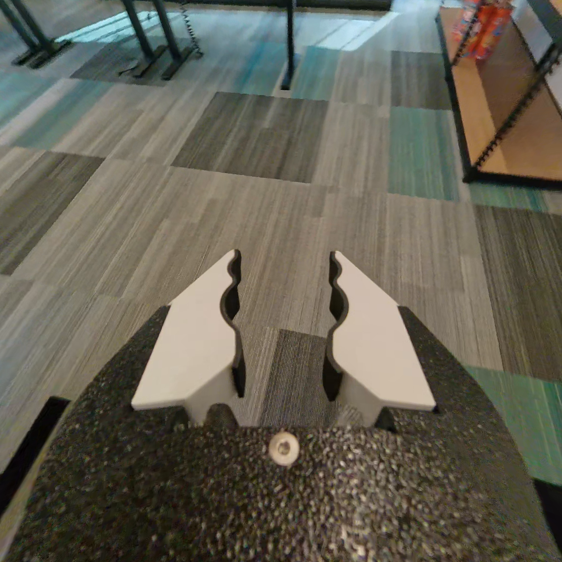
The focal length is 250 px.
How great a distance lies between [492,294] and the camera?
1.115m

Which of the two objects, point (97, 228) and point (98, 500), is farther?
point (97, 228)

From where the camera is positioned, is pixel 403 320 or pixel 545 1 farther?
pixel 545 1

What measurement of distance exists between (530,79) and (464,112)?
0.718 m

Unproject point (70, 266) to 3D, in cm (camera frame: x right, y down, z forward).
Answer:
(-107.3, -7.5, 128.8)

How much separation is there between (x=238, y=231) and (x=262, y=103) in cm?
124.0

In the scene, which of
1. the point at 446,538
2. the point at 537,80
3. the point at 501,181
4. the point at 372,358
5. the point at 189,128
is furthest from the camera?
the point at 189,128

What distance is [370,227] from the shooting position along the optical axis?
1.324 meters

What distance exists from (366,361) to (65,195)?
80.39 inches

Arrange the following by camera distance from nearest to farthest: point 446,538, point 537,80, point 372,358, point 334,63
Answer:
point 446,538, point 372,358, point 537,80, point 334,63

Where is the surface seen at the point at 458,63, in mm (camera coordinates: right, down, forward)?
(1404, -1711, 1897)

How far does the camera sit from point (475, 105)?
1640 mm

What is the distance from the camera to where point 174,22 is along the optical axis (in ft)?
8.827

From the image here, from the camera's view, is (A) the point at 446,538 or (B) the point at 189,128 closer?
(A) the point at 446,538

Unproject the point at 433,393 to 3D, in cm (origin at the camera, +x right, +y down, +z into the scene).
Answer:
(4.0, 2.9, 6.4)

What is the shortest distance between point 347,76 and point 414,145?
97.4 centimetres

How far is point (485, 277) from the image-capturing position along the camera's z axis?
115.6 cm

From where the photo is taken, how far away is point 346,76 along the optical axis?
2.056 meters

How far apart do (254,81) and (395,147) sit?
133.1cm

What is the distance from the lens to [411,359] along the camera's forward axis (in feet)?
0.239

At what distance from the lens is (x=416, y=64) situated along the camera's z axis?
209.9 centimetres

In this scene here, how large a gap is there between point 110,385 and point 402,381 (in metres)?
0.079

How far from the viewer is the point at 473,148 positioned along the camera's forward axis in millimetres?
1443
